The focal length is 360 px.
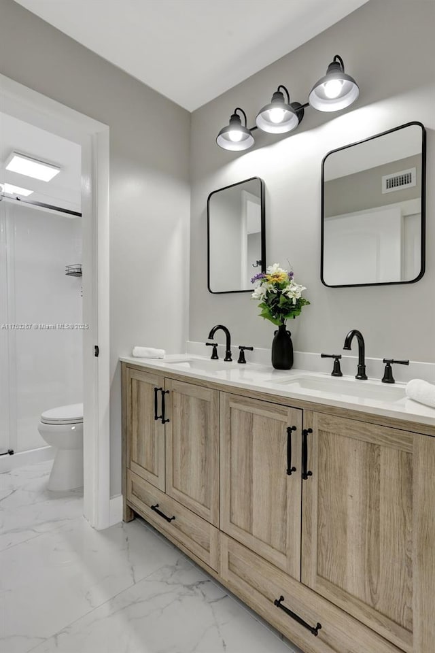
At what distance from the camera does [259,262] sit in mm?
2061

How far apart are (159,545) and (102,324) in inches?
48.2

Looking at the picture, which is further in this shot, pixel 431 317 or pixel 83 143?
pixel 83 143

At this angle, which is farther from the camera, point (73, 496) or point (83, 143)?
point (73, 496)

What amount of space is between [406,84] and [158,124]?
4.80 ft

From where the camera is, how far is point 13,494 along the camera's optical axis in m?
2.39

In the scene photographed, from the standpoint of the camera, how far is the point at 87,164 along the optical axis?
2.04 metres

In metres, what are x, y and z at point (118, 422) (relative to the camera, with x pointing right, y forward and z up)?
(-0.59, 2.14, -0.57)

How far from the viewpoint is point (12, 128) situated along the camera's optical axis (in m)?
2.38

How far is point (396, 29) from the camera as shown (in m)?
1.53

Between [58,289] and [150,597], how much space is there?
2.47 meters

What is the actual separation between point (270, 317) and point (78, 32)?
1.76 meters

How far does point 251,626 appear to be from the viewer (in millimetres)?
1385

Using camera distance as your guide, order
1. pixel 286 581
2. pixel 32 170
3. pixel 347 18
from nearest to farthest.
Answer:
pixel 286 581 → pixel 347 18 → pixel 32 170

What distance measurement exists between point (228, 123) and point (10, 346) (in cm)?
234

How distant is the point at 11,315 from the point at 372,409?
9.29 feet

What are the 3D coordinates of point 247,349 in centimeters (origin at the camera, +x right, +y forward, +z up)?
(17, 209, -13)

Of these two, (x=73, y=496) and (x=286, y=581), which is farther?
(x=73, y=496)

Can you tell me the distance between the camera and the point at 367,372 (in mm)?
1602

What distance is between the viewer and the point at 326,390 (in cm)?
161

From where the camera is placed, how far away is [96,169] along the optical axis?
2.01 m

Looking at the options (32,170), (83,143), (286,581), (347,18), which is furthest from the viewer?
(32,170)

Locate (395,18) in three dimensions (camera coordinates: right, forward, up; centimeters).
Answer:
(76, 153, 132)
